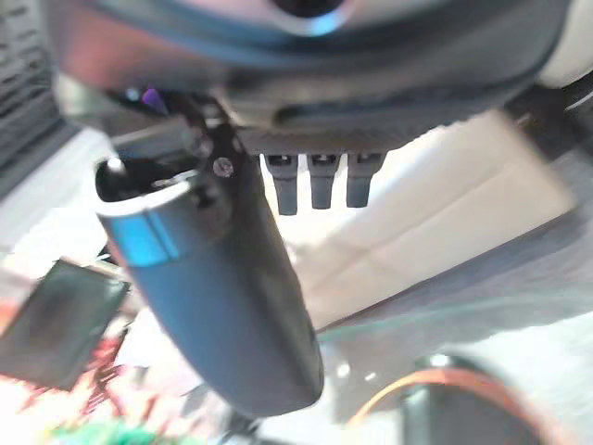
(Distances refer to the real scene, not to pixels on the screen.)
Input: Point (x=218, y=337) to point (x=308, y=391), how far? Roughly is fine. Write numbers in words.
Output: thirty-eight millimetres
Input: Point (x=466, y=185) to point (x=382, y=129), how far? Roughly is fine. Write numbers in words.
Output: four hundred thirty-two millimetres
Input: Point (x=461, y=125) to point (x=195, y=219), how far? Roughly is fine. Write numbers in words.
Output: four hundred twenty-three millimetres
